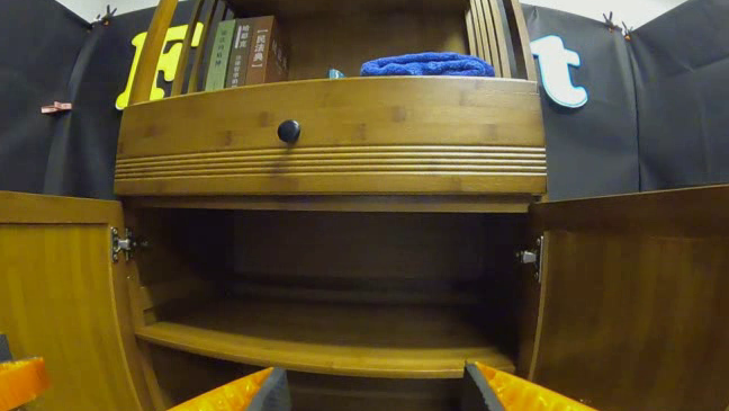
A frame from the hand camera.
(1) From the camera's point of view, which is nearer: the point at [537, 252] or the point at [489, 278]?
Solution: The point at [537, 252].
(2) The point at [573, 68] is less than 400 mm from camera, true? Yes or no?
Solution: No.
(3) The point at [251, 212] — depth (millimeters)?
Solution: 805 mm.
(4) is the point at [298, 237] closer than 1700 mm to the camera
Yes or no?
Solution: Yes.
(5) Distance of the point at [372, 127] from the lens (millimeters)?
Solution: 394 mm.
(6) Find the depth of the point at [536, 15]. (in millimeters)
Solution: 945 mm.
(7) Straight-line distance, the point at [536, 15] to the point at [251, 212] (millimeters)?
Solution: 1117 mm.
